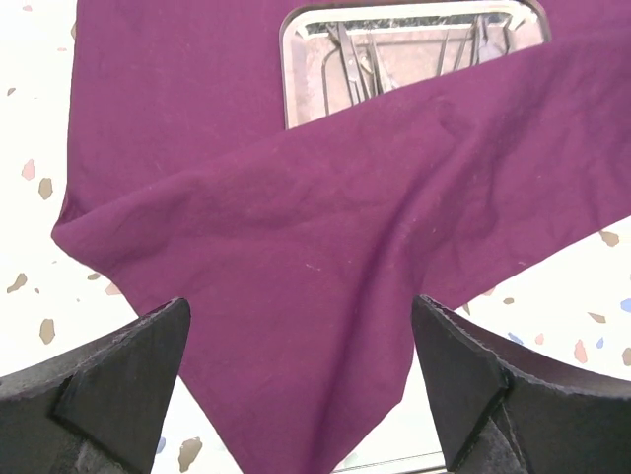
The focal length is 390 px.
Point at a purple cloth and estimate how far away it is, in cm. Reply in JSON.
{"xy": [299, 237], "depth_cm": 31.6}
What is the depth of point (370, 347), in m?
0.301
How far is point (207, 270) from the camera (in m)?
0.308
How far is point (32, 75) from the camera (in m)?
0.337
